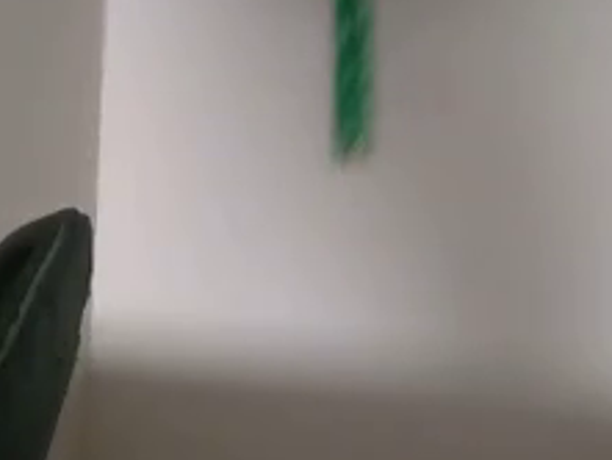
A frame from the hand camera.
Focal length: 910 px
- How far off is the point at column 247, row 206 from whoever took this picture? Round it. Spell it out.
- Thirteen inches.
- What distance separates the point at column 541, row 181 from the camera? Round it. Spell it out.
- Twelve inches.
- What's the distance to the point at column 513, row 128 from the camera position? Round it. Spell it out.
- Twelve inches.
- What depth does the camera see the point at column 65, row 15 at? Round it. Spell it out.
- Twelve inches.
